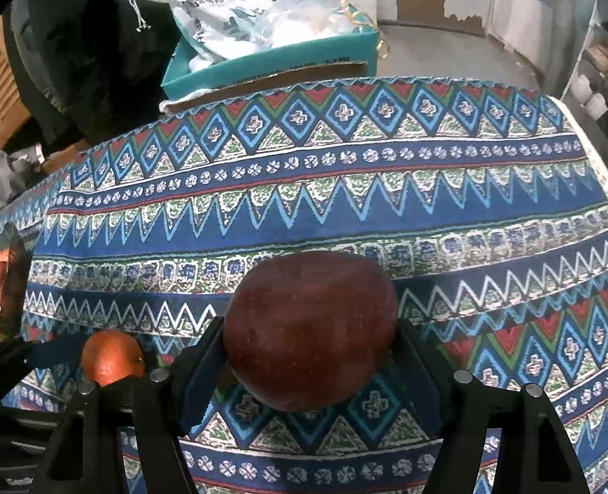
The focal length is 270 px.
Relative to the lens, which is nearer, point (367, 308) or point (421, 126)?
point (367, 308)

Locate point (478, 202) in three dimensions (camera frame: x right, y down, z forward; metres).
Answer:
(0.125, -0.033, 0.163)

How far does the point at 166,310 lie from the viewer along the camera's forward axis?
0.551 ft

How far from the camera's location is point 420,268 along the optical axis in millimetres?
155

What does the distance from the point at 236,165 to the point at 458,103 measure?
19.6 centimetres

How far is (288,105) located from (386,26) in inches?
56.86

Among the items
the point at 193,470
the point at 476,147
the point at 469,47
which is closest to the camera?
the point at 193,470

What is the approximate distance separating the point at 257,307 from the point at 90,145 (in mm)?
919

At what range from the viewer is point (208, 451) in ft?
0.400

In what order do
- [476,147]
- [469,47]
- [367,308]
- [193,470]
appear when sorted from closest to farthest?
[367,308]
[193,470]
[476,147]
[469,47]

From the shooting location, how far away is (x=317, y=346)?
79 mm

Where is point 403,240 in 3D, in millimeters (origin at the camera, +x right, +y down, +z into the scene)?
(64, -4, 164)

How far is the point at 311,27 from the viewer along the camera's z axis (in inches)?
13.05

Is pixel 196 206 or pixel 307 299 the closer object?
pixel 307 299

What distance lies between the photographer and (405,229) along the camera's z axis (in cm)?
16.7

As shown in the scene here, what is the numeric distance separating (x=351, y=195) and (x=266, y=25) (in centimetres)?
38.0

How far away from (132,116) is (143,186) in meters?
0.594

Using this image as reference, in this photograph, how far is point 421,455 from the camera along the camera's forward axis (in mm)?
105

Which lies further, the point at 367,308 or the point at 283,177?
the point at 283,177

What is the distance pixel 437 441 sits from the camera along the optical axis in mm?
108

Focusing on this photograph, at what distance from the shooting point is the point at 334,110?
198 mm

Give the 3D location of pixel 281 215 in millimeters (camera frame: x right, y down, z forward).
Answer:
(-16, -21, 184)

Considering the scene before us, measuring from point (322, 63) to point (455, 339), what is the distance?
402 mm
